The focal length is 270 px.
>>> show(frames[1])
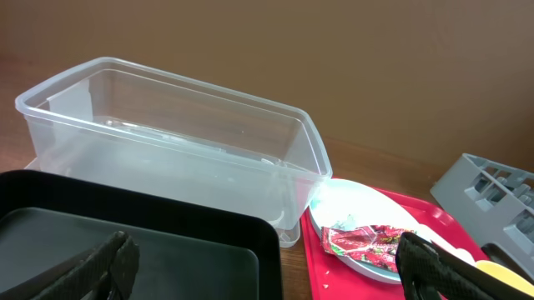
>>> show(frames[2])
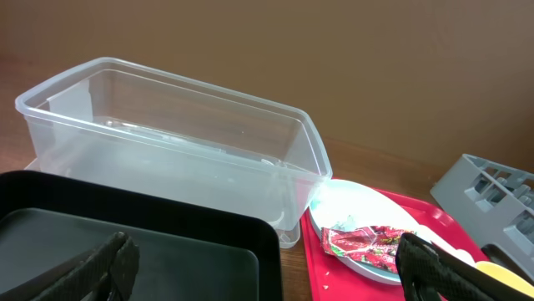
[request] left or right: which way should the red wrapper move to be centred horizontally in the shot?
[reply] left
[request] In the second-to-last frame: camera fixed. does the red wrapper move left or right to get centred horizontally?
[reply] left
